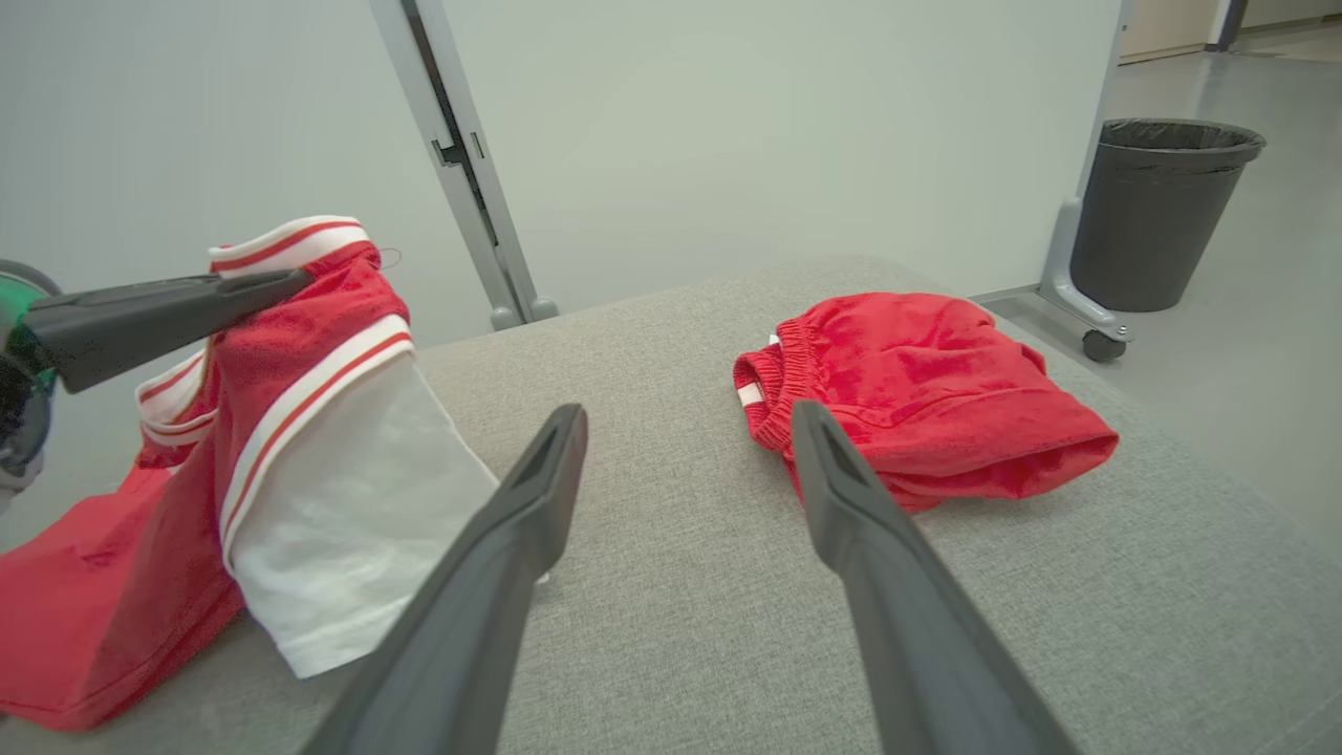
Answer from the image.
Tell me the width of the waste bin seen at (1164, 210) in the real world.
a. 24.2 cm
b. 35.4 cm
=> a
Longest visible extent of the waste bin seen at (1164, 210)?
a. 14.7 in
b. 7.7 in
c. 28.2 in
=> a
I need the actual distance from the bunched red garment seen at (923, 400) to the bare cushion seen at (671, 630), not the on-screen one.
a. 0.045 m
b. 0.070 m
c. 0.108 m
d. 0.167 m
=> d
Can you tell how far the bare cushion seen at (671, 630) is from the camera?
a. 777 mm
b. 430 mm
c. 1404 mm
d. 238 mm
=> d
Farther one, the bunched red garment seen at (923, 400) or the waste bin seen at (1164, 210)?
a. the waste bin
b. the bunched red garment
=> a
